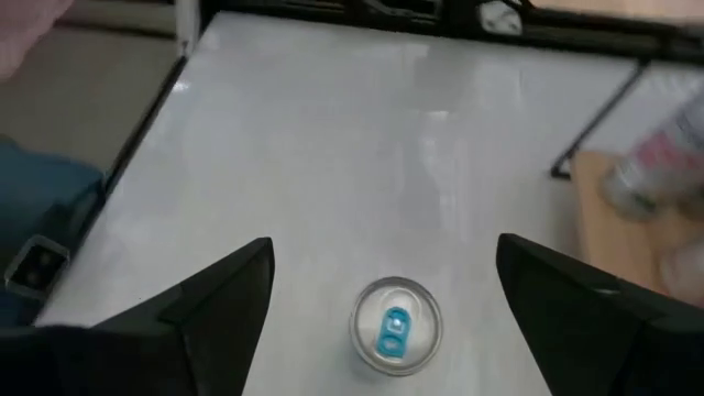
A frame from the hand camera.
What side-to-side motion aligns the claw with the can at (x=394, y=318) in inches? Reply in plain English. 0.5 in to the right, roughly.
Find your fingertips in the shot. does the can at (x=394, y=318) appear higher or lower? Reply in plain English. The can at (x=394, y=318) is lower in the shot.
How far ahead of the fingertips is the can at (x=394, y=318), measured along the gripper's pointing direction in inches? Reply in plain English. 2.6 in forward.
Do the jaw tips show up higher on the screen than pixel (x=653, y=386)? Yes.
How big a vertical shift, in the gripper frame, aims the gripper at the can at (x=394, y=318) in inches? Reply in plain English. It's 3.0 in down.
